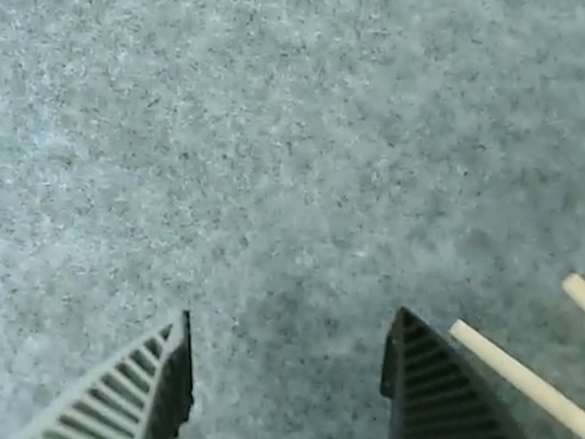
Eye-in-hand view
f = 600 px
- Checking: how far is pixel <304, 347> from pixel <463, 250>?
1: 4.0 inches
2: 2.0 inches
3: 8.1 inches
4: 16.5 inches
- 2: 2.0 inches
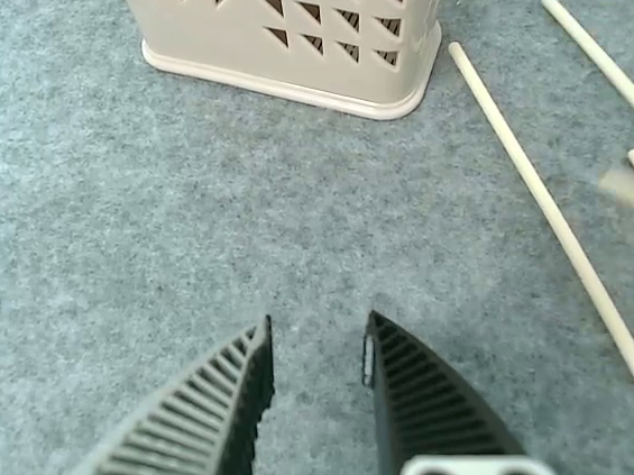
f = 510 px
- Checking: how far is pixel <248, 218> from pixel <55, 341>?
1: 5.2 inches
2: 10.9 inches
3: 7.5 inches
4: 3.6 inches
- 4: 3.6 inches
